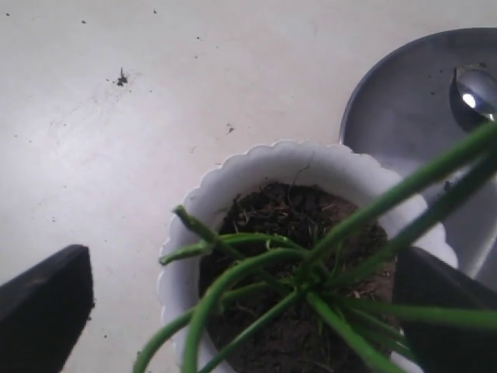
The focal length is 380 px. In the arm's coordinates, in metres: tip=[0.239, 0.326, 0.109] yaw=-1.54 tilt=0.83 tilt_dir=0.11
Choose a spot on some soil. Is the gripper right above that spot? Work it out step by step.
Soil: at (272, 225)
Going straight down, the gripper lands at: (255, 305)
Gap right in the image ≈ 0.009 m
Gap up in the image ≈ 0.035 m
Image right, in the arm's axes = (cos(yaw), sin(yaw)) = (cos(-1.54), sin(-1.54)) = (0.031, -1.000)
Image up, in the arm's axes = (-sin(yaw), cos(yaw)) = (1.000, 0.031)
Move = gap right × image right + gap up × image up = 0.009 × (0.031, -1.000) + 0.035 × (1.000, 0.031) = (0.035, -0.008) m
Target = tip + move = (0.239, 0.326) + (0.035, -0.008) = (0.274, 0.318) m
Distance to move = √(0.035² + (-0.008)²) = 0.036 m
Lined up (within 0.02 m)? 0.036 ≥ 0.02, so no
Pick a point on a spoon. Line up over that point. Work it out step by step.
Spoon: at (474, 96)
Going straight down, the gripper lands at: (255, 305)
Gap right in the image ≈ 0.162 m
Gap up in the image ≈ 0.156 m
Image right, in the arm's axes = (cos(yaw), sin(yaw)) = (cos(-1.54), sin(-1.54)) = (0.031, -1.000)
Image up, in the arm's axes = (-sin(yaw), cos(yaw)) = (1.000, 0.031)
Move = gap right × image right + gap up × image up = 0.162 × (0.031, -1.000) + 0.156 × (1.000, 0.031) = (0.161, -0.157) m
Target = tip + move = (0.239, 0.326) + (0.161, -0.157) = (0.400, 0.169) m
Distance to move = √(0.161² + (-0.157)²) = 0.225 m
Lined up already (within 0.02 m)? 0.225 ≥ 0.02, so no
